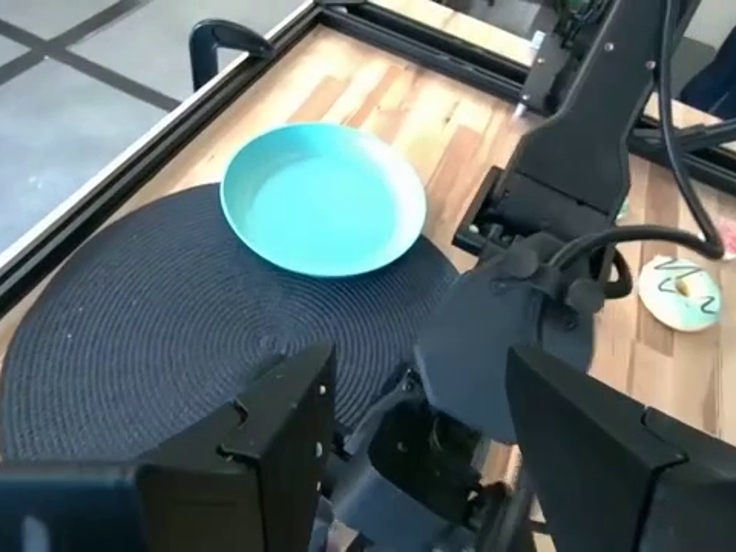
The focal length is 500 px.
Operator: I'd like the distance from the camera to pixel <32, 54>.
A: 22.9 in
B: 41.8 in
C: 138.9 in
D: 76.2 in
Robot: D
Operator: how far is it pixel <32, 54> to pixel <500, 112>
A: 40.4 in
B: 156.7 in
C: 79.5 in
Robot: C
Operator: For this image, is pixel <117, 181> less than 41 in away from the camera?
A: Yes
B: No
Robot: A
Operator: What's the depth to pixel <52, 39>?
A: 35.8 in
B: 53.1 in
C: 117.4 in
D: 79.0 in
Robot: D
